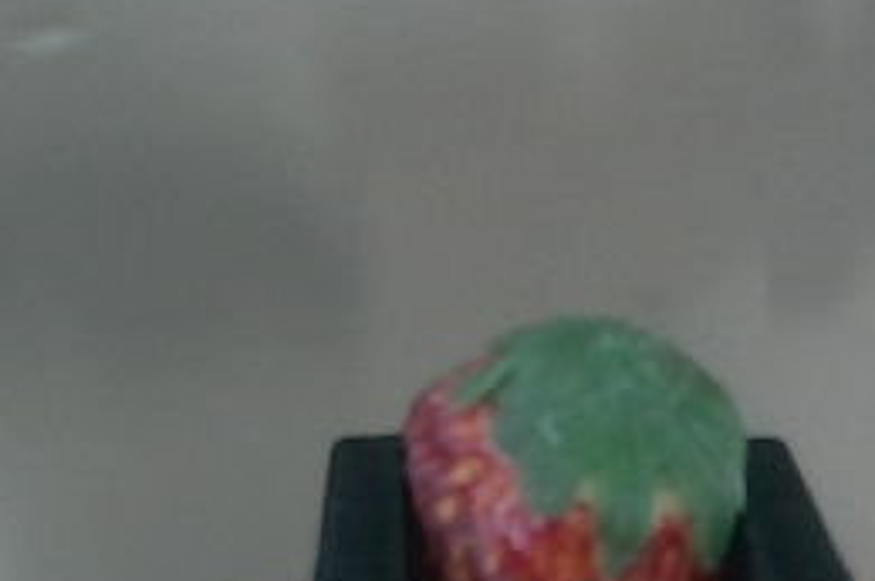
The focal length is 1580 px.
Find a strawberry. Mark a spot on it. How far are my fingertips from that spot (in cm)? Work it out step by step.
Where the fingertips would meet: at (562, 548), depth ≈ 15.9 cm
Strawberry: at (576, 461), depth ≈ 13.0 cm
Forward = object depth − fingertip depth = 13.0 − 15.9 = -2.9 cm
Right of the fingertips ≈ -0.1 cm
Down from the fingertips ≈ -1.4 cm
Distance = √(forward² + right² + down²) = √((-2.9)² + (-0.1)² + (-1.4)²) = 3.2 cm
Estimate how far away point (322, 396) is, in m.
0.192
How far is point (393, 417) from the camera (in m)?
0.193
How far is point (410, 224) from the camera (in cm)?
18.2
